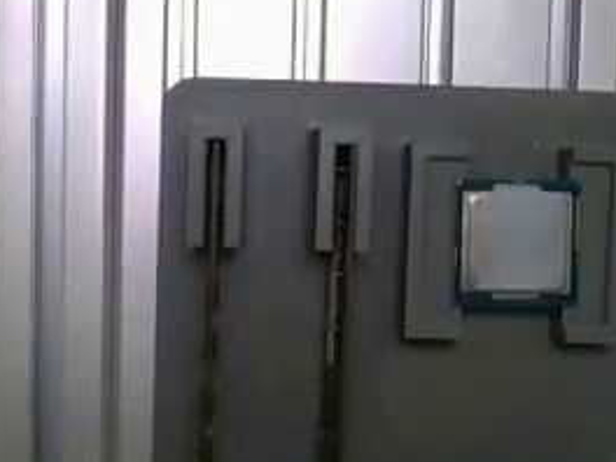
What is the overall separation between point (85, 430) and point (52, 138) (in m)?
0.091

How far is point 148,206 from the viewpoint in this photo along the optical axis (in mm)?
280

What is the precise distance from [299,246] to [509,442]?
0.088 meters

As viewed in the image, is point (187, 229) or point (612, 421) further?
point (612, 421)

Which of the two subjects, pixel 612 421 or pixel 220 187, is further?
pixel 612 421

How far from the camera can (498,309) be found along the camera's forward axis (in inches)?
11.19

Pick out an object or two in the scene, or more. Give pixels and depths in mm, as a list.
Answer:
- square silver processor chip [516,241]: 273 mm
- grey holder [493,442]: 286 mm

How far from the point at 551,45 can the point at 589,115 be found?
0.083 feet

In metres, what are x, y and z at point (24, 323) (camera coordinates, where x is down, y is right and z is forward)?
(0.029, -0.088, 0.278)

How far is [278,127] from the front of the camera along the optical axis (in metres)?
0.274

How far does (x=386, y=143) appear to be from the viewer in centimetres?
27.7

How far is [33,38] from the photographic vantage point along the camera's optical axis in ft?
0.902

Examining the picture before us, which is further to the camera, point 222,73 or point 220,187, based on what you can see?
point 222,73

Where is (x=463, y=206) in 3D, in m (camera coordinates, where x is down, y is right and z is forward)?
(-0.007, 0.044, 0.271)

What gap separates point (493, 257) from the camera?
272mm

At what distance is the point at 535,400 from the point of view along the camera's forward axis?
287 mm

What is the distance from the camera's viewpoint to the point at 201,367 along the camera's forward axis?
0.274m
